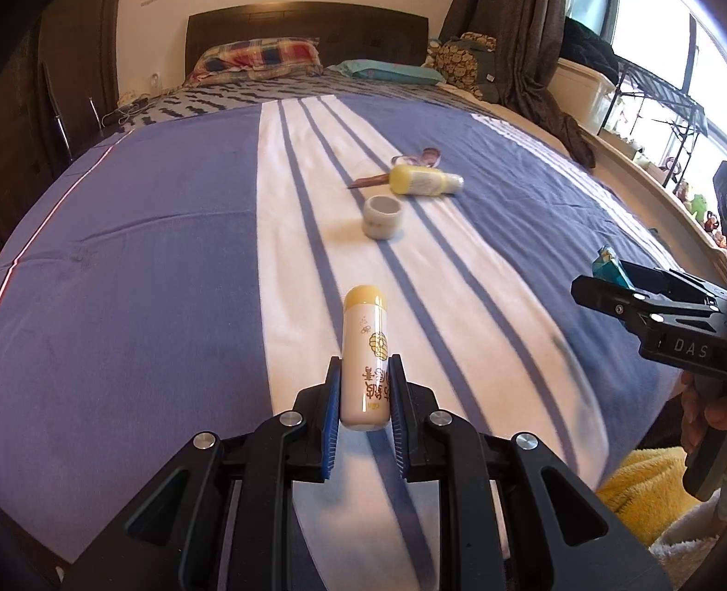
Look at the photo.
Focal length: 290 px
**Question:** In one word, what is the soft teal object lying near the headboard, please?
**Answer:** Pillow

**Question:** What is the direct line distance between the white tape roll near (x=383, y=216) and the striped bedspread near (x=135, y=273)?
**Answer:** 8.4in

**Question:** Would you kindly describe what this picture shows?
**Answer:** A black gripper holds a small white and yellow cylindrical container above a bed covered in blue and white fabric, with a few small items lying on it and another gripper at the right.

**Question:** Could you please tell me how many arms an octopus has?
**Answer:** Eight arms

**Question:** Please report the distance between the lens and the yellow cap near (x=365, y=296).
**Answer:** 5.1in

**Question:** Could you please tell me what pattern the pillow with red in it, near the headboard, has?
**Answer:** Plaid

